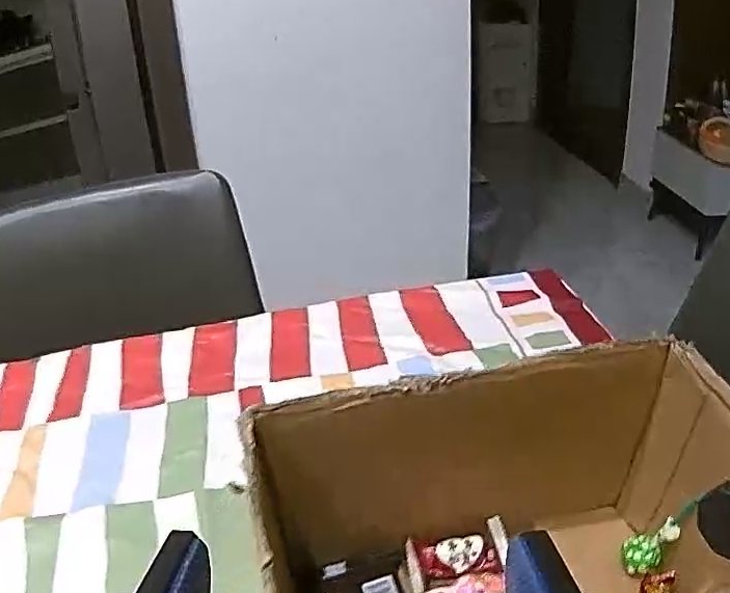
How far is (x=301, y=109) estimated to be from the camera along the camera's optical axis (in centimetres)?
128.2

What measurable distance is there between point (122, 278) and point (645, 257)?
6.536ft

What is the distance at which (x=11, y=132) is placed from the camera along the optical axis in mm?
2893

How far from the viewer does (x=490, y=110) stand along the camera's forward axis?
3.436 m

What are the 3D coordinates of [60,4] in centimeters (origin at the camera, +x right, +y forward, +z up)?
(-69.6, 126.3, 70.5)

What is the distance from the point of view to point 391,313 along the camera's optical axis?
2.033ft

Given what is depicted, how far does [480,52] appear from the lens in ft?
10.621

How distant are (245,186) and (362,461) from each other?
3.647ft

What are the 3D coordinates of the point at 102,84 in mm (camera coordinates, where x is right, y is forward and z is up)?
(-597, 1334, 504)

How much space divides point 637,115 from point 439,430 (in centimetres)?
256.7

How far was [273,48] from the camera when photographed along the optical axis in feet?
3.939

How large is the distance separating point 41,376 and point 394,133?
0.973 metres

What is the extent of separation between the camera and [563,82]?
3.134m

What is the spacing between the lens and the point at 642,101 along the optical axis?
7.860 feet

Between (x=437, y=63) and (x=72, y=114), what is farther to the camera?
(x=72, y=114)

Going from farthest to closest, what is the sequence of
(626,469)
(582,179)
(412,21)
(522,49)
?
(522,49)
(582,179)
(412,21)
(626,469)

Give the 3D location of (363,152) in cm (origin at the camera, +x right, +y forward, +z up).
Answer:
(-0.2, 135.9, 31.3)

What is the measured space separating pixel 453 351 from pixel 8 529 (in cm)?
40.1

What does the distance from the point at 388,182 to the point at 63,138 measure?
230.9 cm

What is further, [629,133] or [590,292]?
[629,133]

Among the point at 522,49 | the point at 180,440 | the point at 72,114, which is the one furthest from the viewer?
the point at 522,49

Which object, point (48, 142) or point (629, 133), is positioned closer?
point (629, 133)

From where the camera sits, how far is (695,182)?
2074mm
